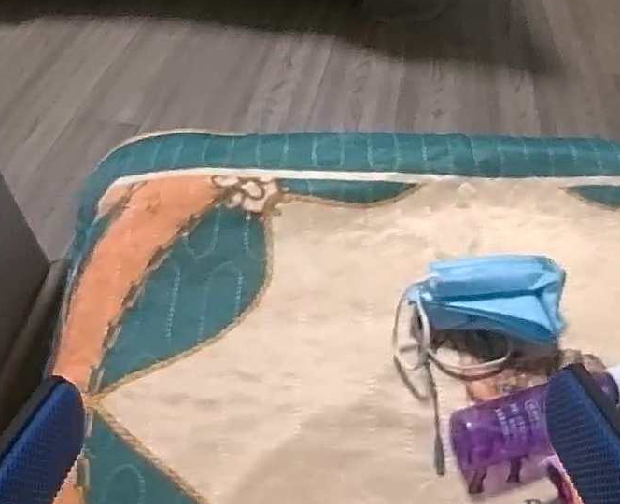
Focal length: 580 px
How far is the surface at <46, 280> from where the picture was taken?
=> around 52.7 centimeters
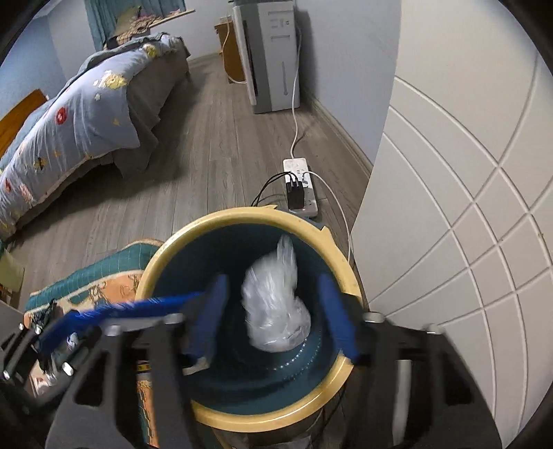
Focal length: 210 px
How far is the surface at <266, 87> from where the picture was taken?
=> around 83.5 centimeters
